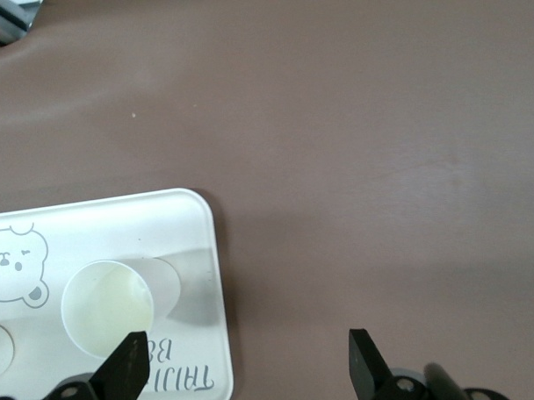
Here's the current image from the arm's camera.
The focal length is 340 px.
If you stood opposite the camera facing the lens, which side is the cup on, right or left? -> right
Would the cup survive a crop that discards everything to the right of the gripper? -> yes
